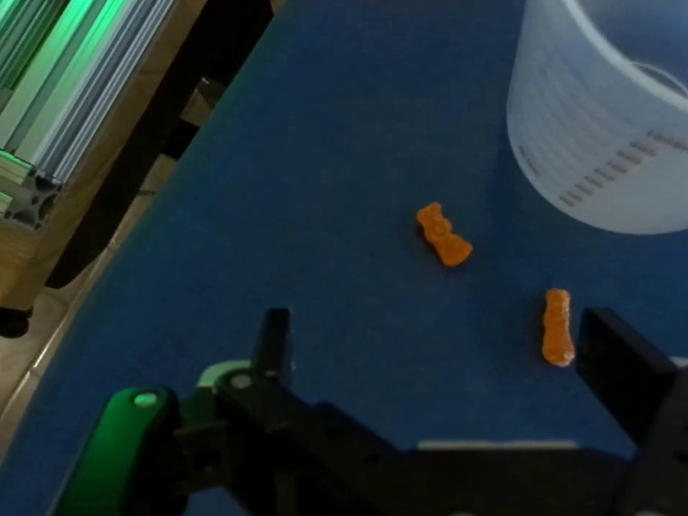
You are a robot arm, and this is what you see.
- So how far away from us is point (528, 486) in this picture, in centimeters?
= 8.7
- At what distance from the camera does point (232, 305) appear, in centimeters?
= 23.5
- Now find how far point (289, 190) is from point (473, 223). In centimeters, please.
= 8.3
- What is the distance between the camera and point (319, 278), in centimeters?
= 23.5
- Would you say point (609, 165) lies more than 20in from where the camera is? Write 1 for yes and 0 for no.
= 0
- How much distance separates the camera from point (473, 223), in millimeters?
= 235
